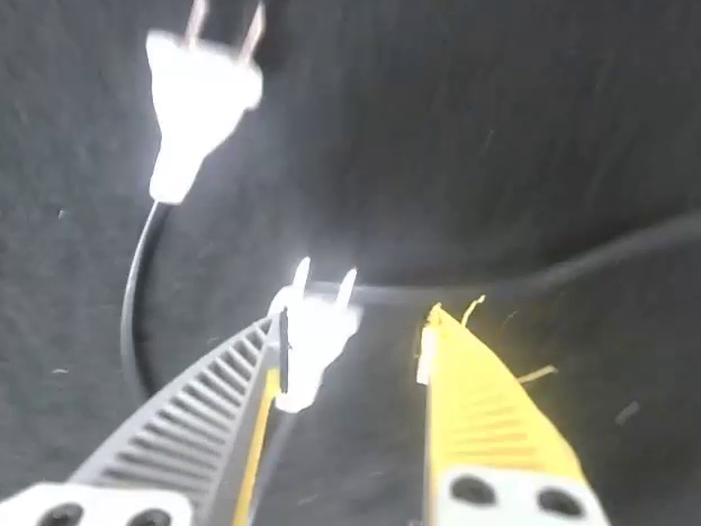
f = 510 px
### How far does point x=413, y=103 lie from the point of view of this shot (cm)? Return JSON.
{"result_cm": 13.0}

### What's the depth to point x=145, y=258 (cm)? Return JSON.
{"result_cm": 14.4}

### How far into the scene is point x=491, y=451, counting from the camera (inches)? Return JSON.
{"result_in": 3.4}

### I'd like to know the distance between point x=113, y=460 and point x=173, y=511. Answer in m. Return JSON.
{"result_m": 0.018}

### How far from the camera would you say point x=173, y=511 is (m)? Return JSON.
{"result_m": 0.069}

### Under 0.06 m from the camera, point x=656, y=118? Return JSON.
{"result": false}

